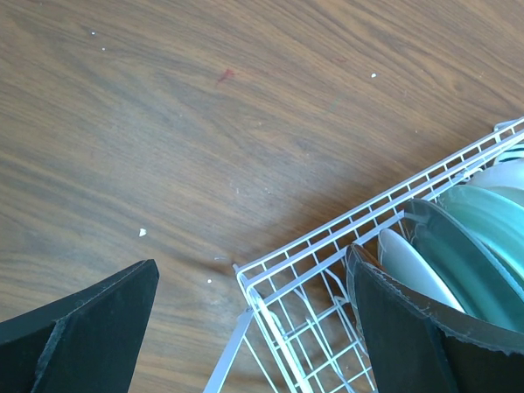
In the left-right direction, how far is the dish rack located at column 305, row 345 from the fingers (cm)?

right: 4.7 cm

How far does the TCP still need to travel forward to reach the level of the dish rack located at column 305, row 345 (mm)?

around 71 mm

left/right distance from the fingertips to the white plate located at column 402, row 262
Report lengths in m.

right: 0.115 m

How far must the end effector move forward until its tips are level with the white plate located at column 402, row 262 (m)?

around 0.074 m

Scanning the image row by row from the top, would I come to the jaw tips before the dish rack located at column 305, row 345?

yes

